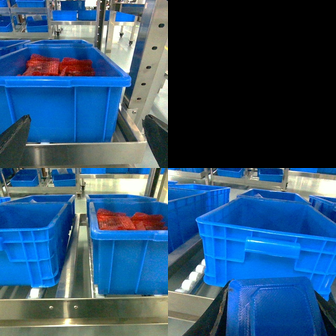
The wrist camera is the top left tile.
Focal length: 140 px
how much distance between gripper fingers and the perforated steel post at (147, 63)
30.7 cm
